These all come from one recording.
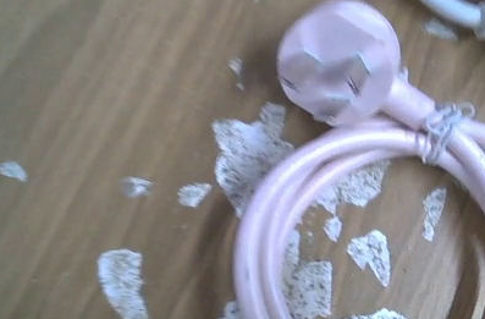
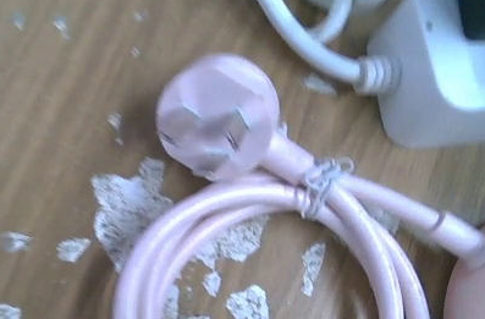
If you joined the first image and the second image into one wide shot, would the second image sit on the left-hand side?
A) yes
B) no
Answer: B
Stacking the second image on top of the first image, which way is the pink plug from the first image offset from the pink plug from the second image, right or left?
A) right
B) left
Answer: A
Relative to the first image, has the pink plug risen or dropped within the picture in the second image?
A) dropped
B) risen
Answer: A
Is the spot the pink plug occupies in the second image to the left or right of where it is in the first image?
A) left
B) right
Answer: A
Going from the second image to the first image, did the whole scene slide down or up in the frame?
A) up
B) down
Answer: A
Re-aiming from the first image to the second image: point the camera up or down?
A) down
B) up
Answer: B
